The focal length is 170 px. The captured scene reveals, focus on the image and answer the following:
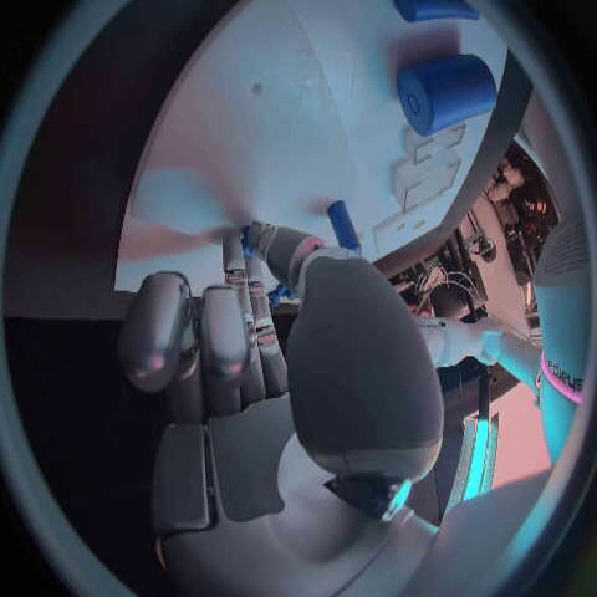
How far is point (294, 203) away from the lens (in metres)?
0.13

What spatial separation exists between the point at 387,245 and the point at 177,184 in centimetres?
31.6

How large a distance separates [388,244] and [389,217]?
0.298ft

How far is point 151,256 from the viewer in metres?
0.11

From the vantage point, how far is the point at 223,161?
0.256 ft

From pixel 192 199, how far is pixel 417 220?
0.971ft

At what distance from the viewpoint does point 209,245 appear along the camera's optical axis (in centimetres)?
13.5

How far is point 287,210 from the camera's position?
135 millimetres

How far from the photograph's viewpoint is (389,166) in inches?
4.60

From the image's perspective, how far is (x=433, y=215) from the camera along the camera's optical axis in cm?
22.5

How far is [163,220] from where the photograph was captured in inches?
3.56

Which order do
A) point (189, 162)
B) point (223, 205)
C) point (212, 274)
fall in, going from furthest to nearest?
point (212, 274)
point (223, 205)
point (189, 162)

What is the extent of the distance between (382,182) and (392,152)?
0.03 metres

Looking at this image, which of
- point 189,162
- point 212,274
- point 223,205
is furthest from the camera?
point 212,274

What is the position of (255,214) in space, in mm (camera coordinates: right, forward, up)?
(-32, 126, 53)

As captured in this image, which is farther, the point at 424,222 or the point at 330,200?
the point at 424,222

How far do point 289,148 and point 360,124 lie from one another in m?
0.05

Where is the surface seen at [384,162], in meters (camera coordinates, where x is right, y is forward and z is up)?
(0.077, 0.112, 0.092)

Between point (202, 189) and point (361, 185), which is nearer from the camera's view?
point (202, 189)

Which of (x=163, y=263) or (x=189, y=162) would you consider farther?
(x=163, y=263)

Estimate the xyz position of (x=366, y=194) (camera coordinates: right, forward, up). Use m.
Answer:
(0.071, 0.145, 0.082)

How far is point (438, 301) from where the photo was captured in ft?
3.71

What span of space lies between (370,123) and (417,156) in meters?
0.05
